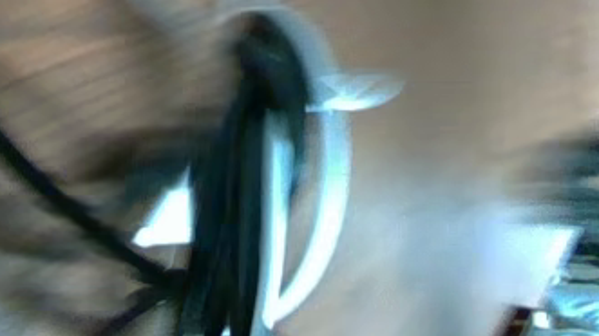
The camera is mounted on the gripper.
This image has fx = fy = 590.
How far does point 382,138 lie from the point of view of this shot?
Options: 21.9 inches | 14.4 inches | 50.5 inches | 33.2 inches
14.4 inches
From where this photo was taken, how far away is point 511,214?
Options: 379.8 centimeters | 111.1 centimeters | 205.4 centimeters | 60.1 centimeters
60.1 centimeters
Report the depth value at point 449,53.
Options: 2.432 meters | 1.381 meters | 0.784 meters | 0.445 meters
0.445 meters
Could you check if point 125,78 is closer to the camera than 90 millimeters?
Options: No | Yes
No
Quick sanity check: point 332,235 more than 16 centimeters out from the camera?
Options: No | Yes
Yes
